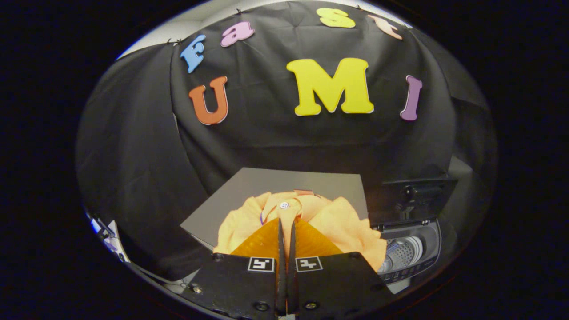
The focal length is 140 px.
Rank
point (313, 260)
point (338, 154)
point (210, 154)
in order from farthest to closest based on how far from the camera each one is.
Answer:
point (210, 154)
point (338, 154)
point (313, 260)

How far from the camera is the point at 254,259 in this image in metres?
0.06

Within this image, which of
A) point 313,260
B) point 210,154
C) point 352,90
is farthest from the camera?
point 210,154

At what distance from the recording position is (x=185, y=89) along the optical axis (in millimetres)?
595

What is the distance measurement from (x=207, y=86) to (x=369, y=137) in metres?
0.89

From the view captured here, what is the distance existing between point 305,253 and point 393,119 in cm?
71.7

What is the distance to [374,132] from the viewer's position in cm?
57.1

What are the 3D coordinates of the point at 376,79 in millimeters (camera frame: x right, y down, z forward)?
(383, -411, 424)

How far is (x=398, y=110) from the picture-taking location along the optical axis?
18.94 inches

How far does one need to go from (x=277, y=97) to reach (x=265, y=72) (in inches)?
6.01

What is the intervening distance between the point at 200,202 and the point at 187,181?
0.21 meters

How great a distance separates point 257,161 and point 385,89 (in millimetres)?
783

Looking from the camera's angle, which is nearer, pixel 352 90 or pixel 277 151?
pixel 352 90

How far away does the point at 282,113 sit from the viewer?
0.61 m

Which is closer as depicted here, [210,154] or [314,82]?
[314,82]

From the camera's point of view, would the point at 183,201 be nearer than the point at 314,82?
No

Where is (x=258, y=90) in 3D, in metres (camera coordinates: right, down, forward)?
(-0.137, -0.370, 0.568)

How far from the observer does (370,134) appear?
57.9cm

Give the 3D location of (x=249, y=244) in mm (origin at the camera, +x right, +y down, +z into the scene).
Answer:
(-30, 72, 89)

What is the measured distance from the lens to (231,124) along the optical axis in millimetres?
687

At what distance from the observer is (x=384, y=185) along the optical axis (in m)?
0.70

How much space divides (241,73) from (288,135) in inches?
17.06

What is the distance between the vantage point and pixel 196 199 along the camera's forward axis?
2.799 ft
